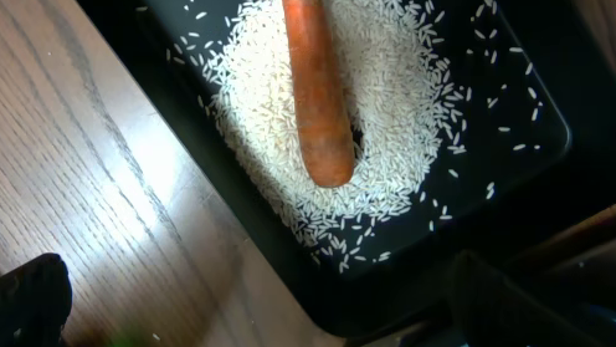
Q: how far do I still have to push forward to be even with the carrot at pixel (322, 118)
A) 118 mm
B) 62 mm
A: A
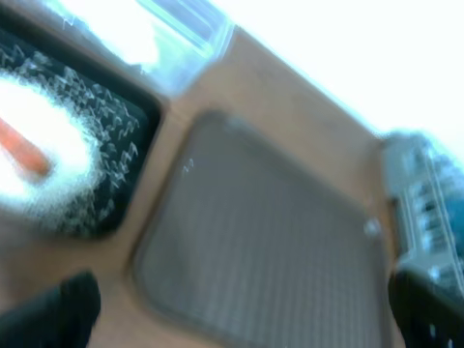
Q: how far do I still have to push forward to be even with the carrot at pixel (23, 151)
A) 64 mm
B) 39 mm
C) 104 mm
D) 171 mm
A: D
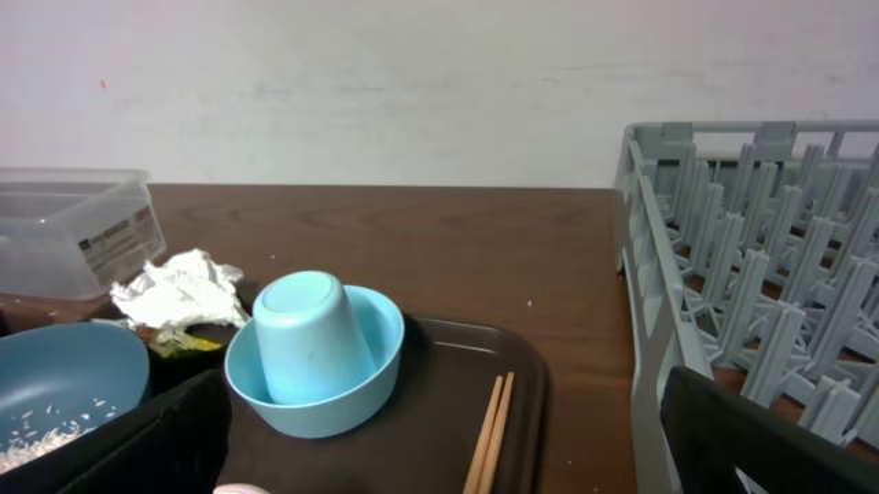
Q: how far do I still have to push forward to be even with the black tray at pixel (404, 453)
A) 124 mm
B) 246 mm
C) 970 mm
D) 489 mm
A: A
